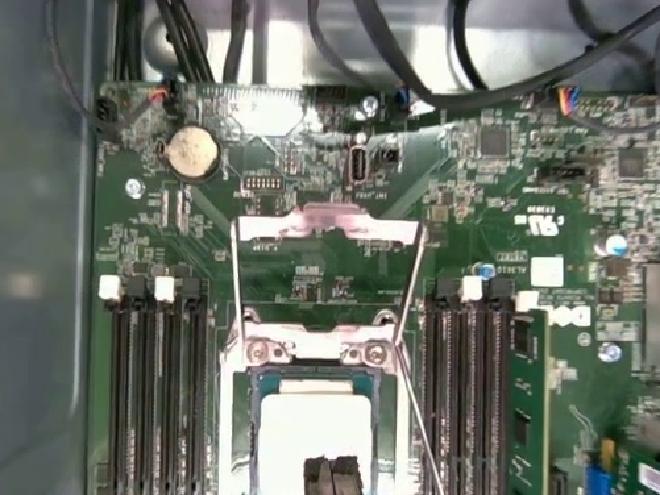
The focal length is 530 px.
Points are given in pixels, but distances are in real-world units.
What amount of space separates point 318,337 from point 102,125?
0.12 m

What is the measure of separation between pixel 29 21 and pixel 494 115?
17.4 centimetres

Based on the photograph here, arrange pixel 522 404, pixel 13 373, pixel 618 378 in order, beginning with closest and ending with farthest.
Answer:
1. pixel 13 373
2. pixel 522 404
3. pixel 618 378

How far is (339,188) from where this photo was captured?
8.43 inches

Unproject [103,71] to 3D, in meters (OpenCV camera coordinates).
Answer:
(-0.095, -0.074, 0.215)

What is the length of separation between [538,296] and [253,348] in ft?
0.39

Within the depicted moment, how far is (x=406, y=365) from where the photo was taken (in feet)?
0.69

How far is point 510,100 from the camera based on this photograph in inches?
8.75

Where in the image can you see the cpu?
(308, 435)

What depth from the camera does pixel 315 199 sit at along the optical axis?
0.21 m

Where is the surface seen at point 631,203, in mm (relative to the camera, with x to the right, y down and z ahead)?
(125, -18, 224)

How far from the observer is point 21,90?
0.506 ft

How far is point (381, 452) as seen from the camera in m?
0.21

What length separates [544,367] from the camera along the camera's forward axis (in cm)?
18.4

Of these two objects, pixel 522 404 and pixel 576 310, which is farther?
pixel 576 310

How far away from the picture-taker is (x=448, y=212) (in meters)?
0.22

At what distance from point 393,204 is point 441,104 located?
0.140 feet

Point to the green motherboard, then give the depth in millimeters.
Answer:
[315, 153], 214 millimeters

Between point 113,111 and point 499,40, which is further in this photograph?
point 499,40
